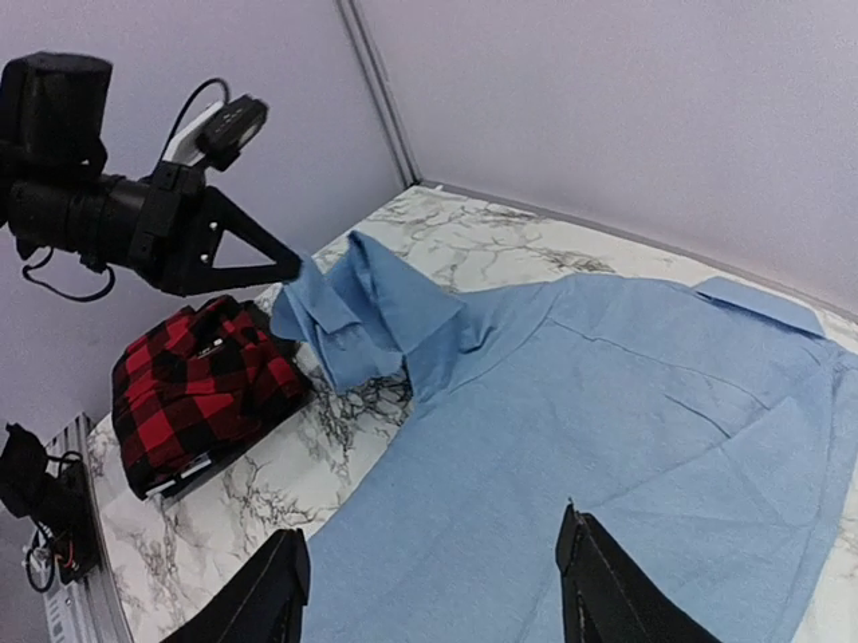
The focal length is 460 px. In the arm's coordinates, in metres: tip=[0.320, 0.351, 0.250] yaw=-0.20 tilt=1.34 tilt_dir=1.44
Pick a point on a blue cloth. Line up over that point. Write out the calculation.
Blue cloth: pixel (692, 414)
Spot straight below the gripper: below the image
Error right in the image ≈ 0.172 m
Error up in the image ≈ 0.165 m
Image right, in the arm's axes = (cos(yaw), sin(yaw)) = (cos(-0.20), sin(-0.20)) = (0.980, -0.199)
Image up, in the arm's axes = (-sin(yaw), cos(yaw)) = (0.199, 0.980)
Move = error right × image right + error up × image up = 0.172 × (0.980, -0.199) + 0.165 × (0.199, 0.980) = (0.201, 0.127) m
New position = tip + move = (0.320, 0.351) + (0.201, 0.127) = (0.521, 0.478) m
Length of the move = √(0.201² + 0.127²) = 0.238 m
Already lined up (within 0.02 m)? 0.238 ≥ 0.02, so no
